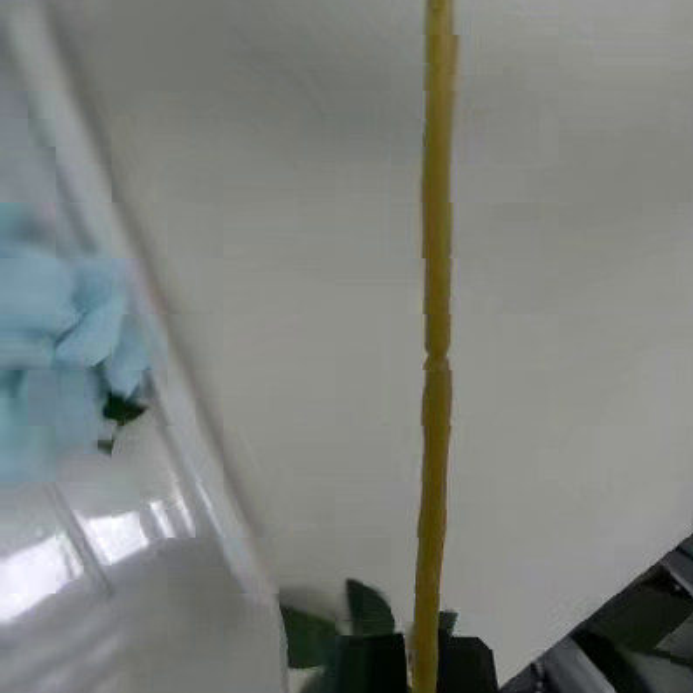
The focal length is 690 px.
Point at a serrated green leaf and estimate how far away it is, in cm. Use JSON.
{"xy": [367, 611], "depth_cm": 44.2}
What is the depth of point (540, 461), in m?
0.50
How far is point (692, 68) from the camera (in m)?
0.51
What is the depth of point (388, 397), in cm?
42.4
